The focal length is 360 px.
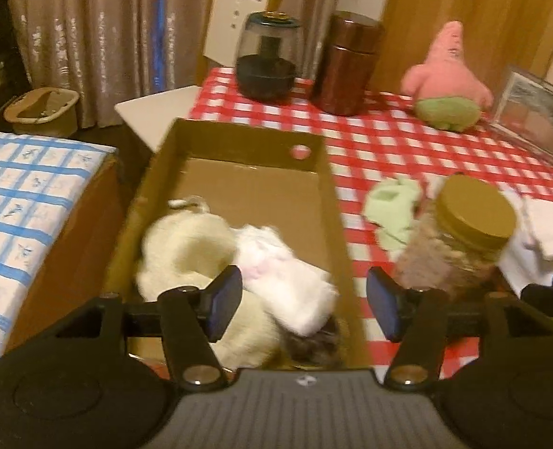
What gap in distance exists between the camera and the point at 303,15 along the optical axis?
1.40m

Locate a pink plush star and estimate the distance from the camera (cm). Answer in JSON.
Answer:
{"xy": [447, 80], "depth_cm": 62.2}

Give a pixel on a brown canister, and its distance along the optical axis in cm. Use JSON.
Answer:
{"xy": [350, 61], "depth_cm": 60.7}

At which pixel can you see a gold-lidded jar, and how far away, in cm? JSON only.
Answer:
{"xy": [462, 233], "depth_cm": 29.1}

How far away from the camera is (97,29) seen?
1.45 m

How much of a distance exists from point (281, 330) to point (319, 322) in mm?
35

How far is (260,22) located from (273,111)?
17.5 cm

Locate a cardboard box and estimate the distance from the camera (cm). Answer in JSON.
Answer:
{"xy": [329, 192], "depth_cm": 43.3}

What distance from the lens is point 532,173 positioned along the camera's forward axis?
62.2 cm

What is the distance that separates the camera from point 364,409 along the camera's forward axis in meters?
0.05

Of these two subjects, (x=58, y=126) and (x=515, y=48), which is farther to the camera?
(x=58, y=126)

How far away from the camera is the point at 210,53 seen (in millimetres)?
1315

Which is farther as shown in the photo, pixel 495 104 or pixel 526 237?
pixel 495 104

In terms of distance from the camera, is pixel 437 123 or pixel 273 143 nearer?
pixel 273 143

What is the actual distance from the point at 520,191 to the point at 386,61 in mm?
428

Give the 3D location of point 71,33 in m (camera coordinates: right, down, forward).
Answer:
(-1.107, -0.957, 1.436)

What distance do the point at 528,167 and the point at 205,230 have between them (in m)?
0.71

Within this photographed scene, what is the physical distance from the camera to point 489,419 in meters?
0.04

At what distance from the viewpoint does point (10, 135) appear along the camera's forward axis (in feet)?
3.11

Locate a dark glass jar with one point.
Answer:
(268, 58)

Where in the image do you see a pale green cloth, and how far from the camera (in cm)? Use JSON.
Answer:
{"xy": [391, 205], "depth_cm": 48.6}

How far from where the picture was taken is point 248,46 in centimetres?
61.7

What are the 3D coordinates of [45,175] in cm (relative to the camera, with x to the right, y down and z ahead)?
(-65.5, -11.9, 84.1)
